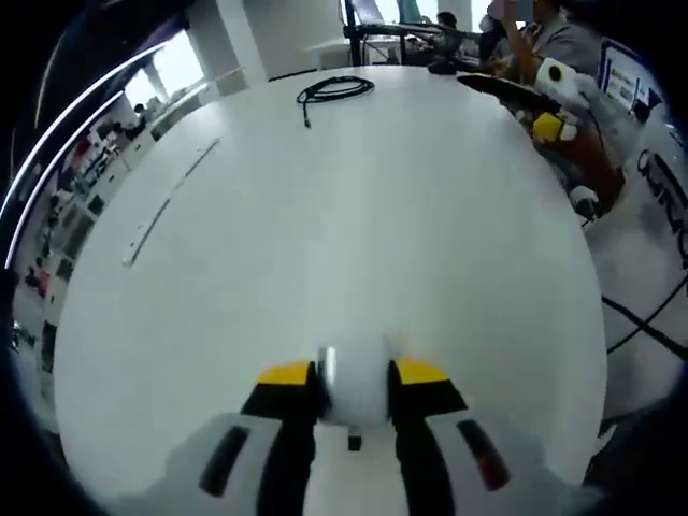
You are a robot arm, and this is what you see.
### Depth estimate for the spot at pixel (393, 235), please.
~17.7 centimeters

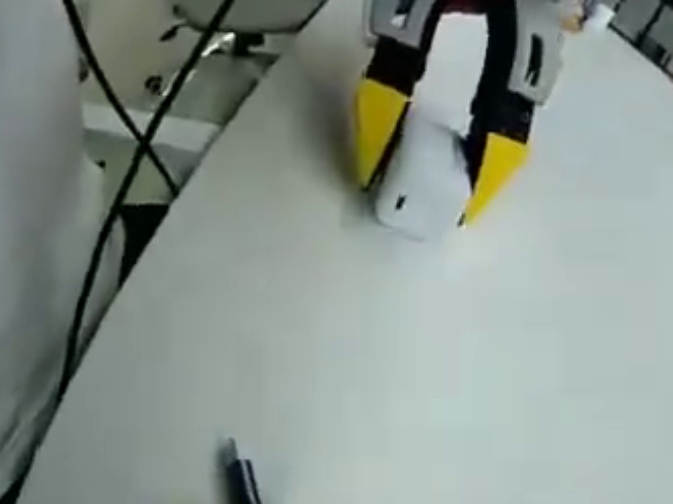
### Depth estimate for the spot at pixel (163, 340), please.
~13.7 centimeters

